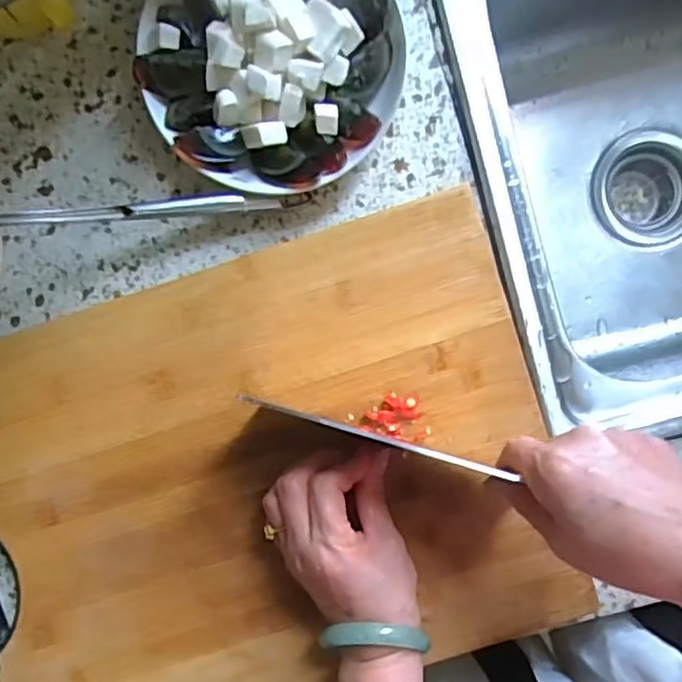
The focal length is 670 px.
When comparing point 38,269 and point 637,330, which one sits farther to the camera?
point 637,330

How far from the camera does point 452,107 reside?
0.47m

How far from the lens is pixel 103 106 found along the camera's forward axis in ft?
1.54

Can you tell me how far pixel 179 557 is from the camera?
0.43 metres

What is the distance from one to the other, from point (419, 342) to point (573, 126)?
368 mm

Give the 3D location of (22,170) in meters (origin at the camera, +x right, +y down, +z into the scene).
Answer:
(-0.216, -0.113, 0.470)

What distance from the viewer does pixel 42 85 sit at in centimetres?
47.3

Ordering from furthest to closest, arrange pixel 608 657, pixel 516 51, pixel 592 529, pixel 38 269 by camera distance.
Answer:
pixel 516 51 > pixel 38 269 > pixel 608 657 > pixel 592 529

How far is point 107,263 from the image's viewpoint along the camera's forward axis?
46.6 cm

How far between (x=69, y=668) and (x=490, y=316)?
0.36 m

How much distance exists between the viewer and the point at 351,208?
1.523 feet

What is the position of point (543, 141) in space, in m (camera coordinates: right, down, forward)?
(0.198, -0.192, 0.674)

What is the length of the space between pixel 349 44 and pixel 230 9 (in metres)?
0.07

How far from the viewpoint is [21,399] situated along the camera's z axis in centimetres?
43.7

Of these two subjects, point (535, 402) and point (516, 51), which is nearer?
point (535, 402)

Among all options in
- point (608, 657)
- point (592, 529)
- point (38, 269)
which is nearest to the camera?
point (592, 529)

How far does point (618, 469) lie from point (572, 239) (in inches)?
15.73

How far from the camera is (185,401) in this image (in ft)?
1.42

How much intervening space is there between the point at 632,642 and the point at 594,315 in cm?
32.9

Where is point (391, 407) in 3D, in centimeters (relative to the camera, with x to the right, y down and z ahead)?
(3.3, 4.4, 42.6)

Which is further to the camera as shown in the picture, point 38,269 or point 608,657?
point 38,269

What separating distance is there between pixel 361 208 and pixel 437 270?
0.239 ft

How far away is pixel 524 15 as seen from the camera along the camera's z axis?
24.77 inches
